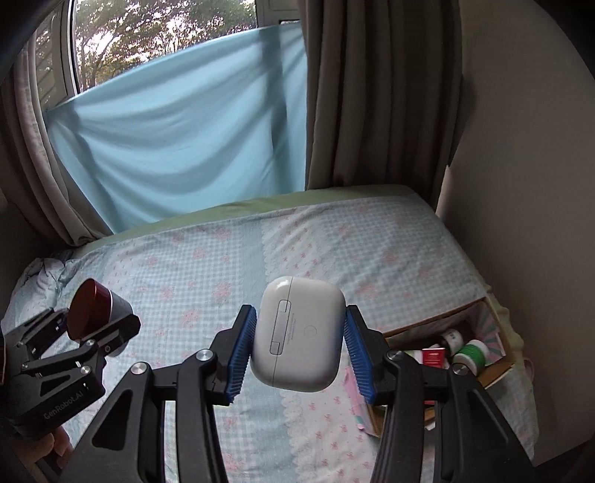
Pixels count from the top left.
[request] Find the true width of the white earbud case.
1) 0.8 inches 2) 0.2 inches 3) 1.7 inches 4) 0.4 inches
[reply] 3
[request] Estimate the real-world distance between the cardboard box at 480,314 and the white earbud case at 298,337.
1) 19.2 inches 2) 35.1 inches 3) 64.4 inches 4) 118.0 inches
[reply] 1
